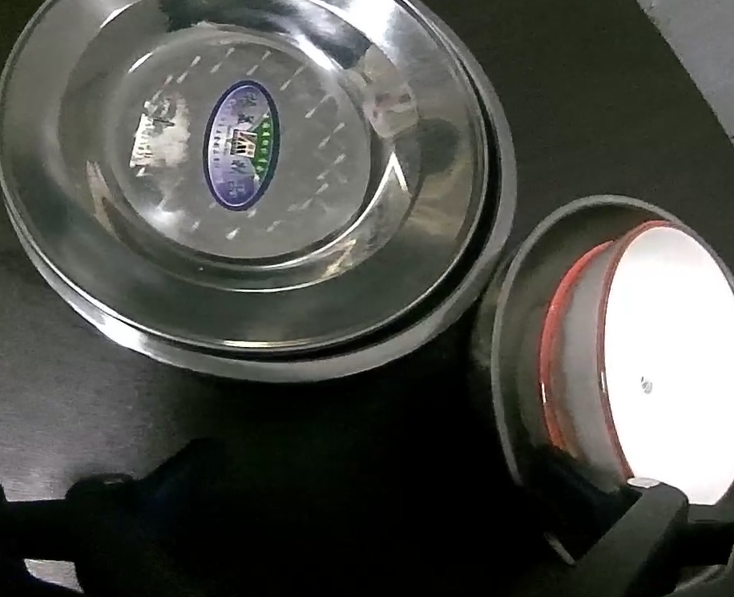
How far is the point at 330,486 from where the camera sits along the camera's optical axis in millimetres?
174

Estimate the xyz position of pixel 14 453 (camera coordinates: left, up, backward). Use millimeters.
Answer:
(102, -44, -146)

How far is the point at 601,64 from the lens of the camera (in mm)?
286

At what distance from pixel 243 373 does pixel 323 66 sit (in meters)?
0.122

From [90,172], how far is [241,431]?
0.089 meters

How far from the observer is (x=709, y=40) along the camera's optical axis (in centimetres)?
30.4

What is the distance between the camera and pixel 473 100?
0.673ft

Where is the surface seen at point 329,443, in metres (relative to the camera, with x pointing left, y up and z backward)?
(0.011, -0.044, -0.178)

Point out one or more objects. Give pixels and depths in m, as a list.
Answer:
- oval blue sticker (242, 146): 0.190 m

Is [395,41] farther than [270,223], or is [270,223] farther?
[395,41]

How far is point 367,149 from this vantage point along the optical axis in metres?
0.206

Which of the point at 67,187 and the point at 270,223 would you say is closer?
the point at 67,187

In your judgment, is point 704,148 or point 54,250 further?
point 704,148

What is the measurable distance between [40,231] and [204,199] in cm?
5.6

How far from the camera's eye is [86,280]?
14.0cm

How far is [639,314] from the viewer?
0.163 m

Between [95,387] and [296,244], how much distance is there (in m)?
0.076

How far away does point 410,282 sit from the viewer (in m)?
0.180
